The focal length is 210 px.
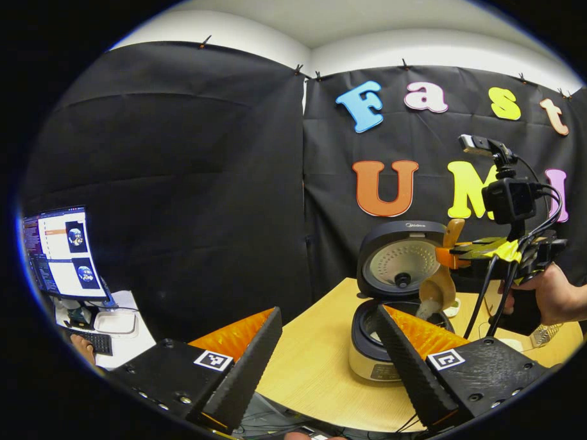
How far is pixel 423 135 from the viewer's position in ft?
2.211

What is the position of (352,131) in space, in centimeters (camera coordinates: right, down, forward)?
(25.8, -47.4, 85.2)

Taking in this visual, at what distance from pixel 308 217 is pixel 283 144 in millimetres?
416

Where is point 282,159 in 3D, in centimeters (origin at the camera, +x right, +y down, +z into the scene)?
(-5.8, -31.5, 90.9)

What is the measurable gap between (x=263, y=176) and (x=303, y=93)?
1.995 feet

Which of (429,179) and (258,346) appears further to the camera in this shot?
(429,179)

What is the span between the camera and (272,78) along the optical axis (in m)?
0.796

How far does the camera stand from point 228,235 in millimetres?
770

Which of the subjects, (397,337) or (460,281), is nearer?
(397,337)

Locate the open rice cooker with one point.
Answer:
(388, 290)

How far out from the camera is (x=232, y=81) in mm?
673

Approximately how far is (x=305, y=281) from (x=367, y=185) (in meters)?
0.641

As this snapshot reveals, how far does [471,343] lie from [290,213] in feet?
3.037

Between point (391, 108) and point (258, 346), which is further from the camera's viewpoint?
point (391, 108)

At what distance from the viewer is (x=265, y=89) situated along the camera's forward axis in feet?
2.579

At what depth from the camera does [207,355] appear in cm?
7.1

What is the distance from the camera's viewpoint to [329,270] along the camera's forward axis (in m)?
0.967

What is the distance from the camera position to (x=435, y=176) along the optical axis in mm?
675

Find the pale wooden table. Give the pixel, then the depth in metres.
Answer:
(315, 367), 0.351 metres
